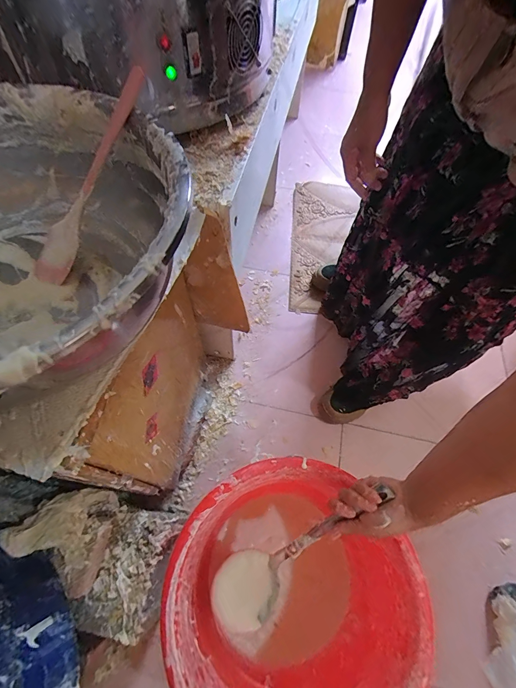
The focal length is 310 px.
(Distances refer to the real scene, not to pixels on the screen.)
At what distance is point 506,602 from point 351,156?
76.6 cm

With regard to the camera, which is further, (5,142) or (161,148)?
(5,142)

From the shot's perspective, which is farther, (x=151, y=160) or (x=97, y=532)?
(x=97, y=532)

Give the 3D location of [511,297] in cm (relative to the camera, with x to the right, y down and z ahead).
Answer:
(37.6, -6.9, 45.9)

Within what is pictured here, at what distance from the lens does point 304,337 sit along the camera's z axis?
3.296ft

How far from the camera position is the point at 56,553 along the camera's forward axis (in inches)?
18.90

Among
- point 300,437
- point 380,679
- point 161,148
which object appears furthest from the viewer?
point 300,437

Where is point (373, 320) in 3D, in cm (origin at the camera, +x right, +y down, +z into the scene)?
(28.3, -5.7, 75.6)

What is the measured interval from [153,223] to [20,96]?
0.625 ft

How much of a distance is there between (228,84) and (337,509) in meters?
0.67

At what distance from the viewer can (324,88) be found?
5.485ft

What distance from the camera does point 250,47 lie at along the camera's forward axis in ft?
1.56

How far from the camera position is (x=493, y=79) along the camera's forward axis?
0.21 m

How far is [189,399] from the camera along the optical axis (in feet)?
2.54

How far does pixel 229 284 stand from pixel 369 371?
441 mm

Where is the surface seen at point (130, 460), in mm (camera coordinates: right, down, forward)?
(-185, 170, 452)

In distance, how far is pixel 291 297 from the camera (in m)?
1.08

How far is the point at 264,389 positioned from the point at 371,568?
481 mm

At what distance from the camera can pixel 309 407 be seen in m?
0.91

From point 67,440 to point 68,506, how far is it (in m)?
0.30

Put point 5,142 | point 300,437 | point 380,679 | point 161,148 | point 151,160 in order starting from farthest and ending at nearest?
point 300,437, point 380,679, point 5,142, point 151,160, point 161,148

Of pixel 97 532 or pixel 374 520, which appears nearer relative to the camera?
pixel 374 520

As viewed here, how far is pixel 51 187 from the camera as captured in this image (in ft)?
1.38
